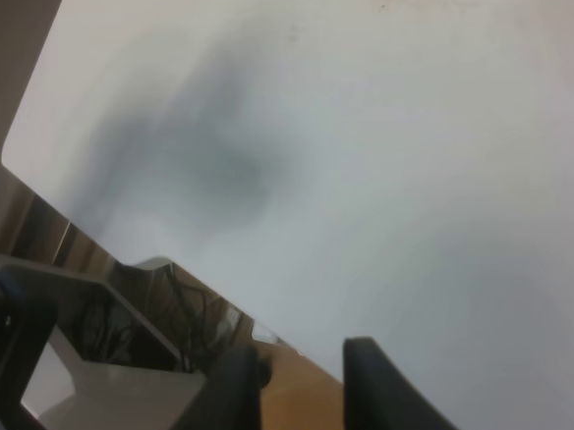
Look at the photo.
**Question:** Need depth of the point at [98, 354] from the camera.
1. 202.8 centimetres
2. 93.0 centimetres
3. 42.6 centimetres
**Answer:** 1

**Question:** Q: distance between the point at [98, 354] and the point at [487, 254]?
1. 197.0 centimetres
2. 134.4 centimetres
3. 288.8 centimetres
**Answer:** 1

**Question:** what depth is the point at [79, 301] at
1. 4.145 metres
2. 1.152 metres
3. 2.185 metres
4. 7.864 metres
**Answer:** 3

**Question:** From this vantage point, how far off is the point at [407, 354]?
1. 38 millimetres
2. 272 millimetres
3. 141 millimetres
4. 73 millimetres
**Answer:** 2

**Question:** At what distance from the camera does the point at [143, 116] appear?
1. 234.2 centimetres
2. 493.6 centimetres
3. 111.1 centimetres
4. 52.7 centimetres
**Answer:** 4

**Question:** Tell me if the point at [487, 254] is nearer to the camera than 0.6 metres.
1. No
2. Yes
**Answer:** 2

